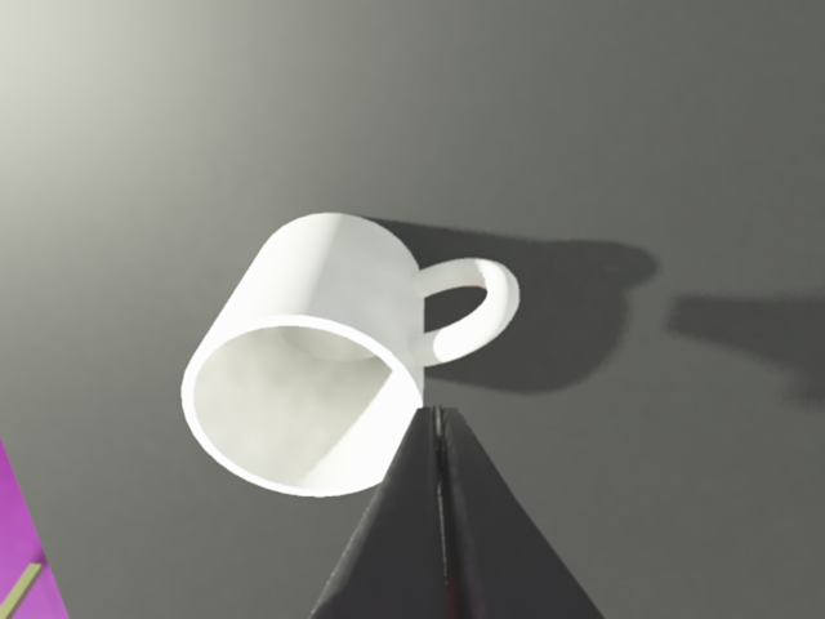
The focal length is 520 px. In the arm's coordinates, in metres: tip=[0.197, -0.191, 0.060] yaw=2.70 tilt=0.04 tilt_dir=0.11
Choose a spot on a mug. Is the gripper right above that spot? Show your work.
Mug: at (324, 381)
Going straight down, the gripper lands at: (432, 276)
Error right in the image ≈ -0.046 m
Error up in the image ≈ -0.043 m
Image right, in the arm's axes = (cos(yaw), sin(yaw)) = (cos(2.70), sin(2.70)) = (-0.904, 0.427)
Image up, in the arm's axes = (-sin(yaw), cos(yaw)) = (-0.427, -0.904)
Move = error right · image right + error up · image up = -0.046 · (-0.904, 0.427) + (-0.043) · (-0.427, -0.904) = (0.060, 0.019) m
Goal = tip + move = (0.197, -0.191) + (0.060, 0.019) = (0.257, -0.172) m
Length of the move = √(0.060² + 0.019²) = 0.063 m
Lined up (within 0.02 m)? 0.063 ≥ 0.02, so no
